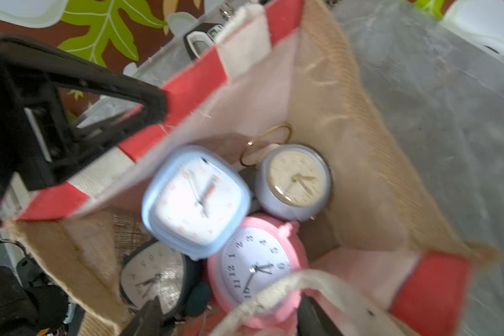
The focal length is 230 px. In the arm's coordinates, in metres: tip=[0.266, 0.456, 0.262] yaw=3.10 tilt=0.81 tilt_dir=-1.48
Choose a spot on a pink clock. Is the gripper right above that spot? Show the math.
Pink clock: at (256, 261)
Spot straight below the gripper: (245, 284)
Error right in the picture ≈ 0.013 m
Error up in the picture ≈ 0.022 m
Picture right, in the arm's axes = (cos(yaw), sin(yaw)) = (cos(3.10), sin(3.10)) = (-0.999, 0.042)
Picture up, in the arm's axes = (-sin(yaw), cos(yaw)) = (-0.042, -0.999)
Move = error right × picture right + error up × picture up = 0.013 × (-0.999, 0.042) + 0.022 × (-0.042, -0.999) = (-0.014, -0.021) m
Target = tip + move = (0.266, 0.456) + (-0.014, -0.021) = (0.252, 0.435) m
Distance to move = √((-0.014)² + (-0.021)²) = 0.025 m
Lined up (within 0.02 m)? 0.025 ≥ 0.02, so no
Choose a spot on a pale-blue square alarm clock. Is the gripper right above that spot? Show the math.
Pale-blue square alarm clock: at (196, 200)
Spot straight below the gripper: (245, 284)
Error right in the picture ≈ -0.040 m
Error up in the picture ≈ 0.071 m
Picture right, in the arm's axes = (cos(yaw), sin(yaw)) = (cos(3.10), sin(3.10)) = (-0.999, 0.042)
Picture up, in the arm's axes = (-sin(yaw), cos(yaw)) = (-0.042, -0.999)
Move = error right × picture right + error up × picture up = -0.040 × (-0.999, 0.042) + 0.071 × (-0.042, -0.999) = (0.037, -0.073) m
Target = tip + move = (0.266, 0.456) + (0.037, -0.073) = (0.303, 0.383) m
Distance to move = √(0.037² + (-0.073)²) = 0.082 m
Lined up (within 0.02 m)? 0.082 ≥ 0.02, so no
